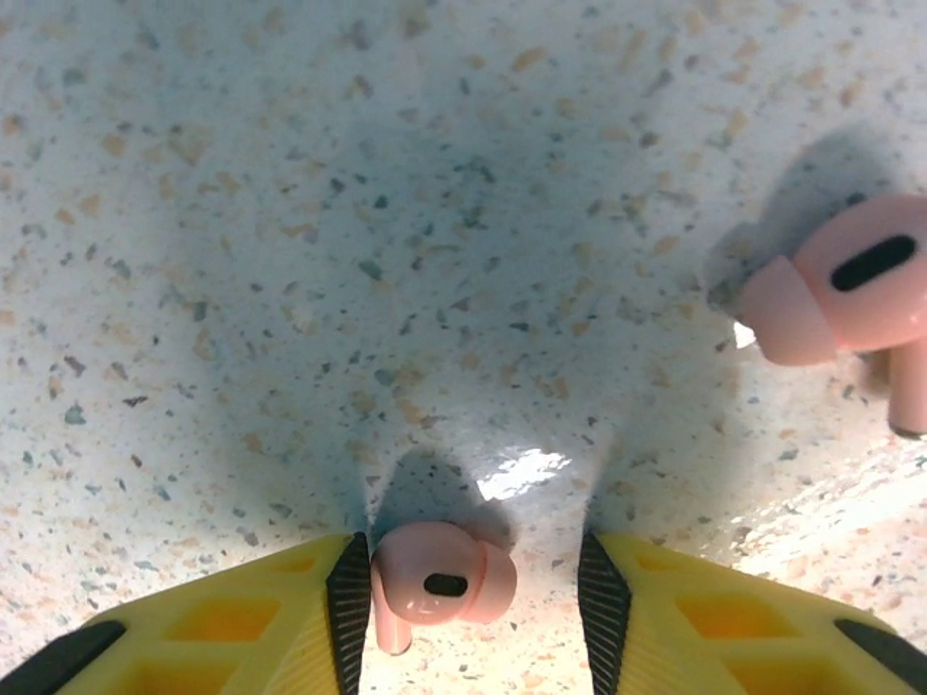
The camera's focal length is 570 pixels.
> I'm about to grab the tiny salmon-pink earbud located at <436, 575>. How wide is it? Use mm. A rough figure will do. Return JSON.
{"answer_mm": 15}
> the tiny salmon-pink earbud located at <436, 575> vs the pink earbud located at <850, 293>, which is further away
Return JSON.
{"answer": "tiny salmon-pink earbud"}
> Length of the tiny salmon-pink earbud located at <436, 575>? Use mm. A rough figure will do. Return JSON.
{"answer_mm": 23}
